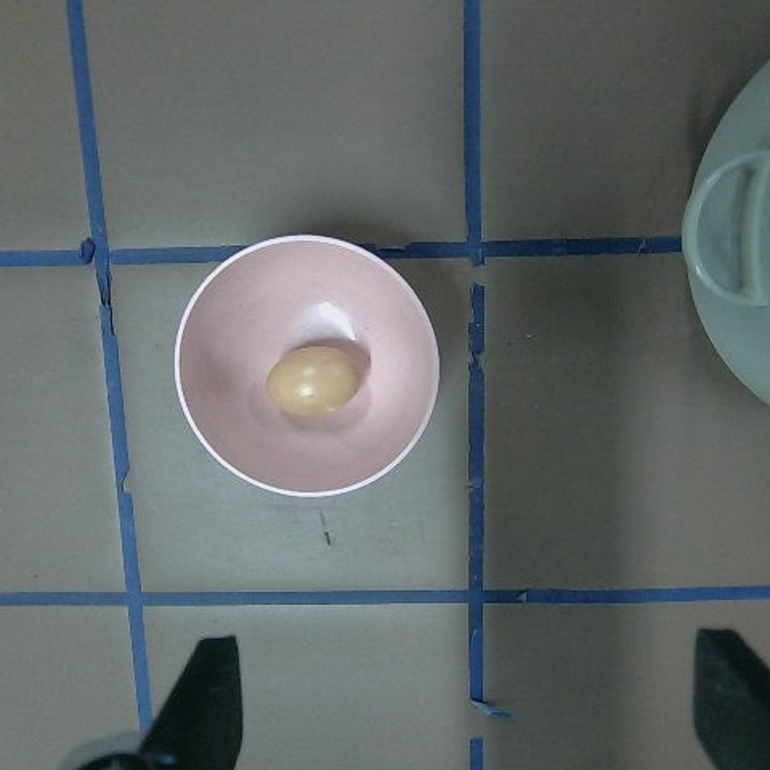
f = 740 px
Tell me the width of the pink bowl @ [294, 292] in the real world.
0.148 m

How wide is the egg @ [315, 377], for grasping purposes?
0.057 m

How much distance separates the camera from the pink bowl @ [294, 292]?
0.464 m

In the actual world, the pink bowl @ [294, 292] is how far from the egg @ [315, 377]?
0.058 m

